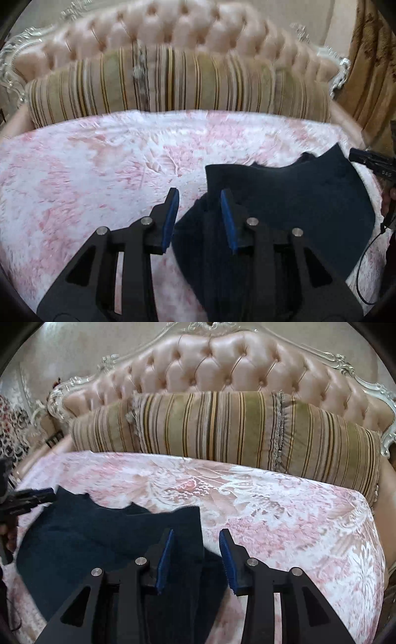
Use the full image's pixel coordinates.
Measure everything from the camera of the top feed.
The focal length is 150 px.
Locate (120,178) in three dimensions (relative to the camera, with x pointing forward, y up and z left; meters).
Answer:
(0.164, -0.027, 0.096)

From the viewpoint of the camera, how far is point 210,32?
0.465m

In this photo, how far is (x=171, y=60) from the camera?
1.318 ft

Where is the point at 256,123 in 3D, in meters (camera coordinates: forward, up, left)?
(0.275, 0.063, -0.109)

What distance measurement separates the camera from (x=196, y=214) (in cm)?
13.8

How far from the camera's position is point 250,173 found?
0.538 ft

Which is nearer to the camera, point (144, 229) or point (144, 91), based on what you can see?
point (144, 229)

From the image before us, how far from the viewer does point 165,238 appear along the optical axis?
71 millimetres

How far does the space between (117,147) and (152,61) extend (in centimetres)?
34.9

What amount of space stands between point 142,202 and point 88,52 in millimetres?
641

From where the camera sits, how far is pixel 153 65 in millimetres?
398

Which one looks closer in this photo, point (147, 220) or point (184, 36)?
point (147, 220)

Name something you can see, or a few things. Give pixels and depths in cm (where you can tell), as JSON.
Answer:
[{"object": "golden curtain", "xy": [371, 62]}, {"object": "dark navy garment", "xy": [297, 198], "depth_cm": 15.1}, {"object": "black cable", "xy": [358, 275]}]

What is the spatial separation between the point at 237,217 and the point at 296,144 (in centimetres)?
25.1

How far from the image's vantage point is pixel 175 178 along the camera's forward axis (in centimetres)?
17.8

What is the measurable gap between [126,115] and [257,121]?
0.247 metres

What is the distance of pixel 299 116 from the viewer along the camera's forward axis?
0.641m

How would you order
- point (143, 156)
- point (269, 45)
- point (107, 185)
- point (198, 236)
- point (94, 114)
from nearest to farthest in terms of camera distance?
point (198, 236)
point (107, 185)
point (143, 156)
point (94, 114)
point (269, 45)
